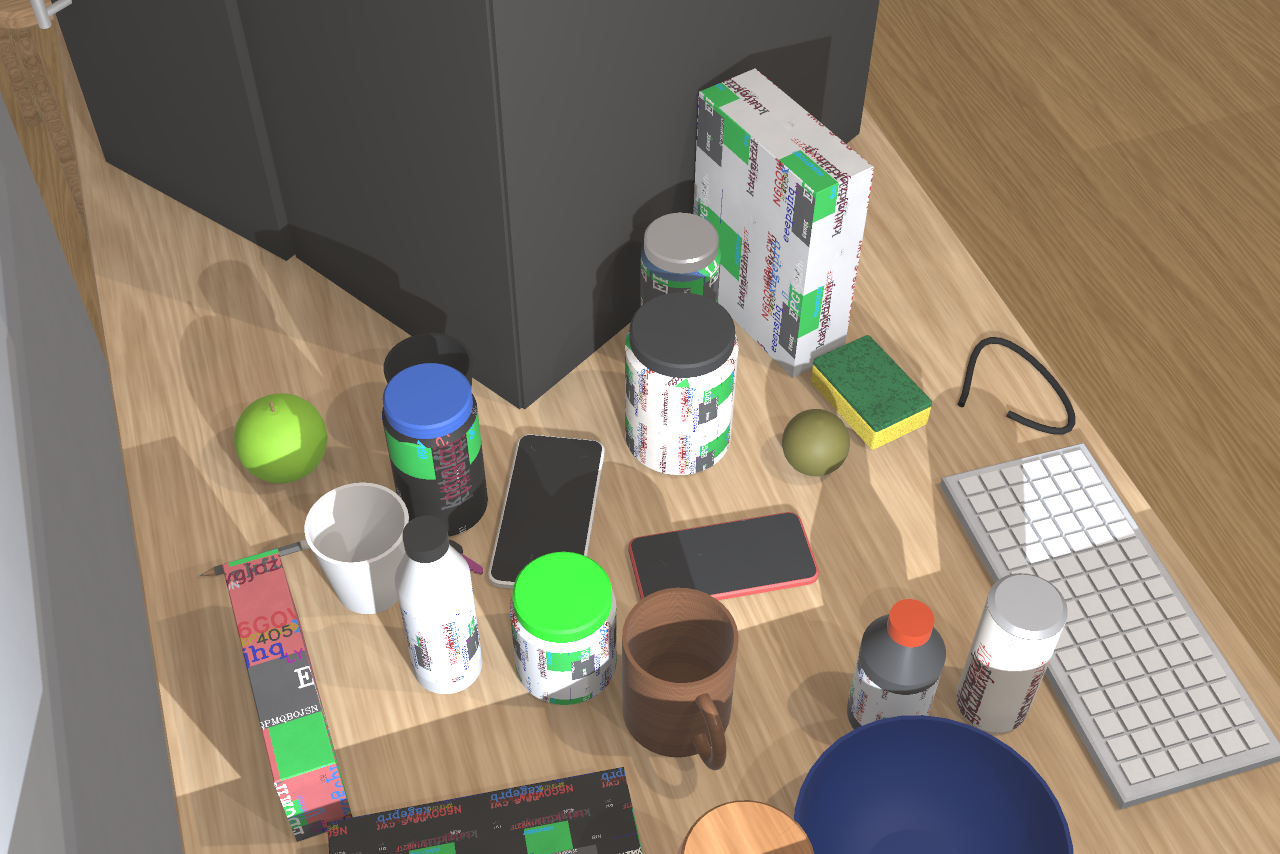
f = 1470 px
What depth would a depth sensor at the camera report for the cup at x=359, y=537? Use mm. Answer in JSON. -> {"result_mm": 1147}
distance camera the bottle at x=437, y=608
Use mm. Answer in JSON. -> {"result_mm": 1003}
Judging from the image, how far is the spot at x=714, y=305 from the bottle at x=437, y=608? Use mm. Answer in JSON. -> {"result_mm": 336}
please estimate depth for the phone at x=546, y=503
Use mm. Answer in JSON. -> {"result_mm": 1194}
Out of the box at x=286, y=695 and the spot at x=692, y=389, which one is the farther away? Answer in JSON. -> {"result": "spot at x=692, y=389"}
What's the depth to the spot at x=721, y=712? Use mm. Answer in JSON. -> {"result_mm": 1036}
